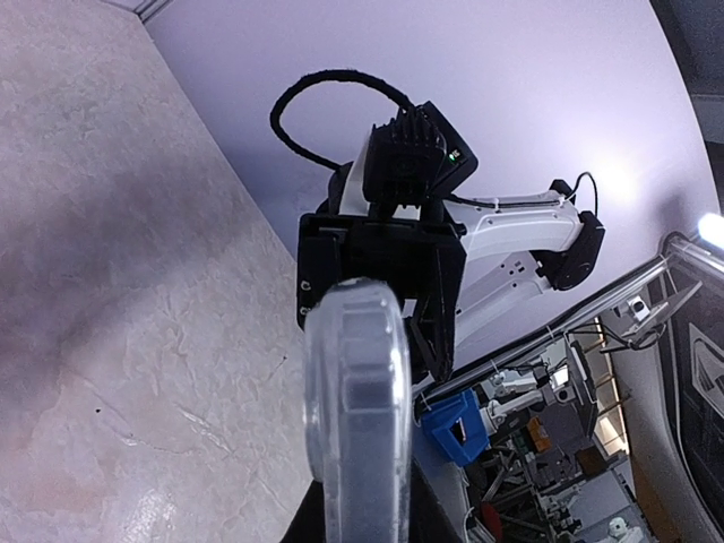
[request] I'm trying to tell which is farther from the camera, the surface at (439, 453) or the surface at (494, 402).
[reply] surface at (494, 402)
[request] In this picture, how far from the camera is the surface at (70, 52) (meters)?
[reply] 0.326
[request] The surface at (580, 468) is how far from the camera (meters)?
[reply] 3.149
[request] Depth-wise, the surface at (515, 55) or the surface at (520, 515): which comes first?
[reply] surface at (515, 55)
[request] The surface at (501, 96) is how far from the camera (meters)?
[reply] 0.650
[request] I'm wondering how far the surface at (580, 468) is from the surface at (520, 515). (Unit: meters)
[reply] 0.747
